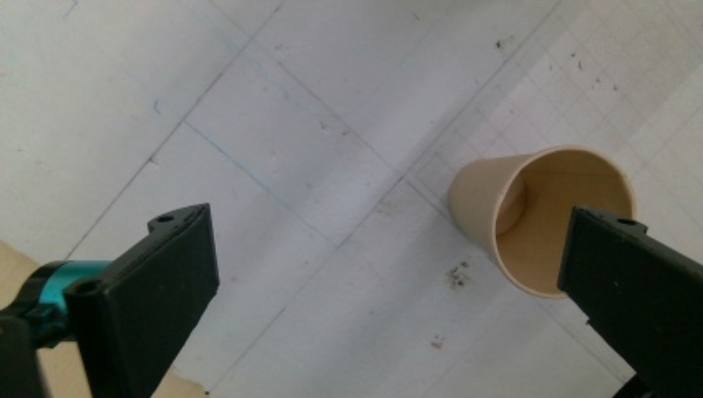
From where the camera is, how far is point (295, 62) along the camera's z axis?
21.7 centimetres

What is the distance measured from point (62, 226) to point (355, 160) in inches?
7.15

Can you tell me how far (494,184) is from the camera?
17.0 cm

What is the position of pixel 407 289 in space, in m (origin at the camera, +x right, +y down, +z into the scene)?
(0.039, 0.062, 0.242)

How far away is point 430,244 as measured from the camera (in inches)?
9.45

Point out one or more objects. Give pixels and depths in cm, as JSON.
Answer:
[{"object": "cup", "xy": [544, 218], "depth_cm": 22.5}]

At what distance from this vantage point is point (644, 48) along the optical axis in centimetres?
23.9

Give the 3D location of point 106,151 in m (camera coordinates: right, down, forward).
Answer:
(-0.144, -0.027, 0.211)

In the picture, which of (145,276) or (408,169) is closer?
(145,276)

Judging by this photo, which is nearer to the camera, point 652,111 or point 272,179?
point 272,179

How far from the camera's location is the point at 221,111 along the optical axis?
0.708ft

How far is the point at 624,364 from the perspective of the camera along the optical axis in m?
0.270

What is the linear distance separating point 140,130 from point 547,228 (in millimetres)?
253

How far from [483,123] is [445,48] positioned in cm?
5.4

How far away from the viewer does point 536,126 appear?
238mm

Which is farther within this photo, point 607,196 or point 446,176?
point 446,176

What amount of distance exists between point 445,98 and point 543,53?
0.072 m

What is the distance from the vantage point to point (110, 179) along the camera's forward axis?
0.700 ft
